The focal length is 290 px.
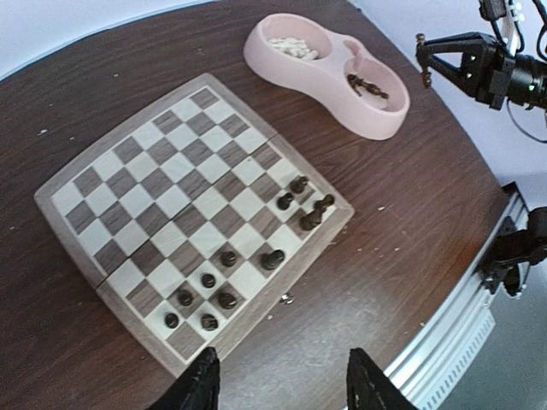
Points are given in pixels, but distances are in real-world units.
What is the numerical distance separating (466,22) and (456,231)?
0.483 m

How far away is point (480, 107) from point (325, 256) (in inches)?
21.14

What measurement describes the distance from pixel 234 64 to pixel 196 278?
0.339m

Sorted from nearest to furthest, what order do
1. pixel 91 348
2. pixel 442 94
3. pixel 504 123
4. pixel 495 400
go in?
pixel 91 348, pixel 495 400, pixel 504 123, pixel 442 94

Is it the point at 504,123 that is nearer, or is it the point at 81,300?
the point at 81,300

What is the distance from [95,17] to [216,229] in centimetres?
46.2

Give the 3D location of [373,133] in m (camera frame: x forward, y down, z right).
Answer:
(0.437, -0.128, 0.148)

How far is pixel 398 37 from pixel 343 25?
19.2 cm

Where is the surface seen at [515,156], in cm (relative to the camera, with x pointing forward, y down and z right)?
(52.1, -13.5, 55.9)

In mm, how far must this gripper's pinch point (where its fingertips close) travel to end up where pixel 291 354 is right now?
242

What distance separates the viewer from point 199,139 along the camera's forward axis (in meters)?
0.334

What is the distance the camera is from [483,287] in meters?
0.422

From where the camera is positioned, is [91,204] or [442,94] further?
[442,94]

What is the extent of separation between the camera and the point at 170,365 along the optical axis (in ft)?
0.812

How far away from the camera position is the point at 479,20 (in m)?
0.435

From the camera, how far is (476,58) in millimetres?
223

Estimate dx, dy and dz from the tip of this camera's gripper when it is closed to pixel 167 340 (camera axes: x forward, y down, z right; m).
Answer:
(0.162, 0.075, -0.115)

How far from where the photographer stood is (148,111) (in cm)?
32.8

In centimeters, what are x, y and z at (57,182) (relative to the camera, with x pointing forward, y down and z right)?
(26.7, -3.6, -26.3)

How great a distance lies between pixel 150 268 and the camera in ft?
0.894

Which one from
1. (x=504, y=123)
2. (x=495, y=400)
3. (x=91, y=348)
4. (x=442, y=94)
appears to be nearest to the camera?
(x=91, y=348)

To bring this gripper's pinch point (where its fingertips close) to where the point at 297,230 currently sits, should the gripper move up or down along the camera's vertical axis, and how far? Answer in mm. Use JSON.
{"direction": "up", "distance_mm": 33}

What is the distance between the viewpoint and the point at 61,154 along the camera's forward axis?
30.1 cm

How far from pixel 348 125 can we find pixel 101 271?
39.8 cm

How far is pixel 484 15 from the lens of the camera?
20.1 cm

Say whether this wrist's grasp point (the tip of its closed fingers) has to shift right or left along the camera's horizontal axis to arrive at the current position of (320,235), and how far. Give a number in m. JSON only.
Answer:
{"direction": "right", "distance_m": 0.045}

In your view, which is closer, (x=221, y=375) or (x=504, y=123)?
(x=221, y=375)
